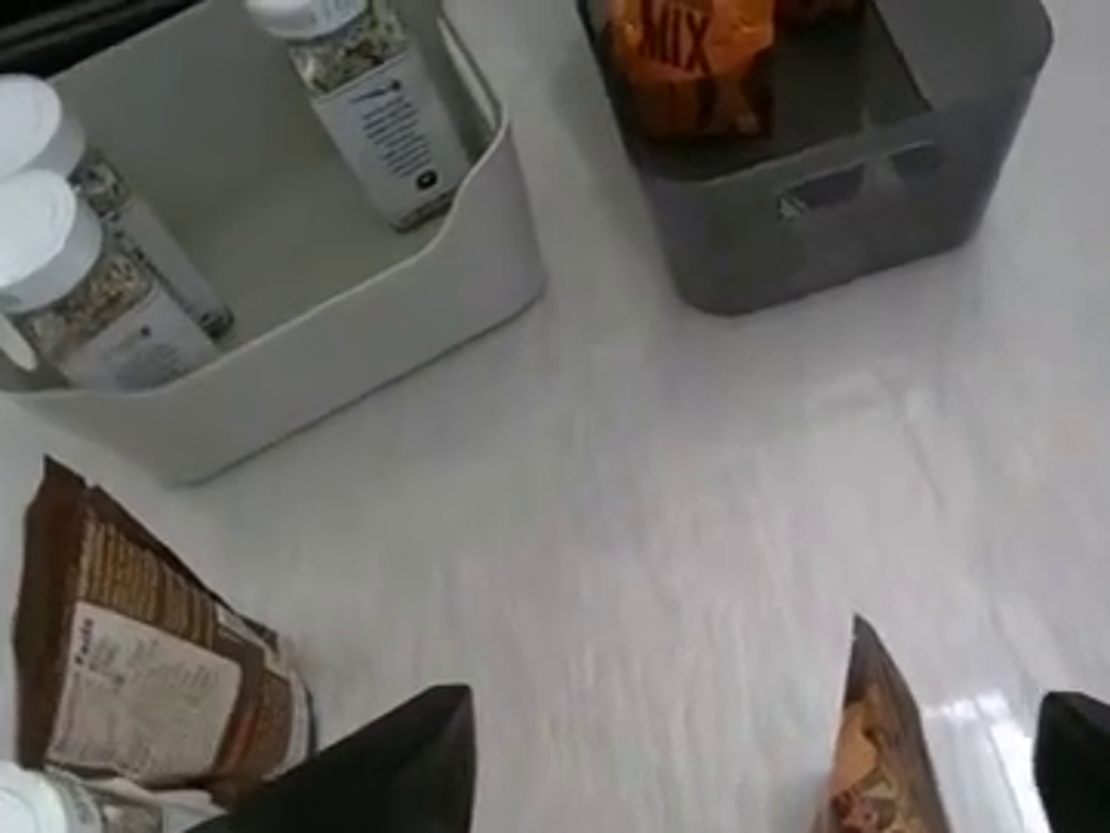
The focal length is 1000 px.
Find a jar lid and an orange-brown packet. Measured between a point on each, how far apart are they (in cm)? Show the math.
Jar lid: pixel (23, 232), depth ≈ 29.8 cm
Orange-brown packet: pixel (705, 102), depth ≈ 38.6 cm
Offset in the image plane ≈ 22.4 cm
Depth offset = 38.6 − 29.8 = 8.8 cm
Distance = √(offset in the image plane² + depth offset²) = √(22.4² + 8.8²) = 24.1 cm
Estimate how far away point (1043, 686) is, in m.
0.312
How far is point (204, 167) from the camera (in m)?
0.414
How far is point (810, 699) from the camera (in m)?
0.321
